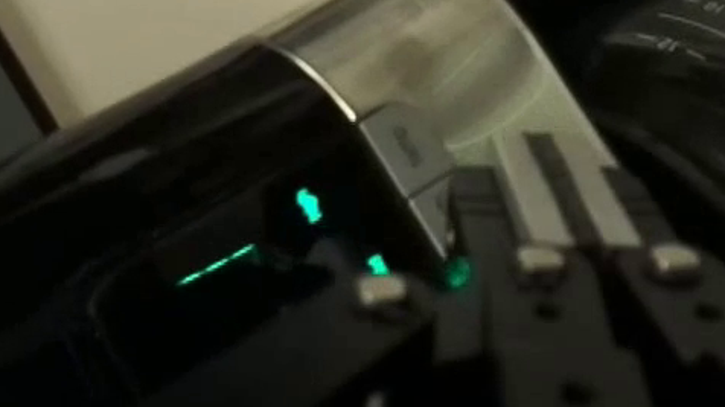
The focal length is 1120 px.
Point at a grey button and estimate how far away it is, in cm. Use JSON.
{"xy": [405, 147], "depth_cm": 20.2}
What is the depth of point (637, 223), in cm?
14.5
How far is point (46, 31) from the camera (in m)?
0.599
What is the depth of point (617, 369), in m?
0.101
